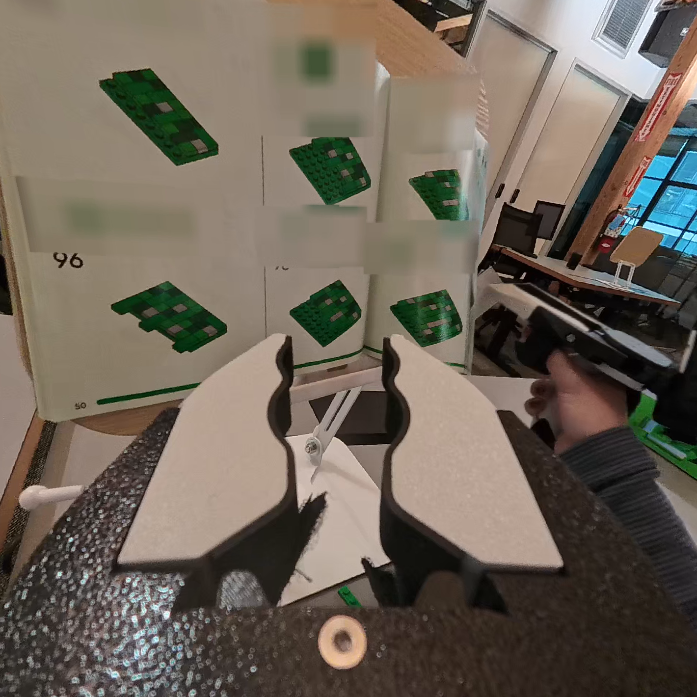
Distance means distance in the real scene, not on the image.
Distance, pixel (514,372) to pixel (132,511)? 3038 mm
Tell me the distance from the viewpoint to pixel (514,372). 2848 mm
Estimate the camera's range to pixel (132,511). 67 mm
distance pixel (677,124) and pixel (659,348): 2499 mm
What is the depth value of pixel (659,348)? 4580 mm
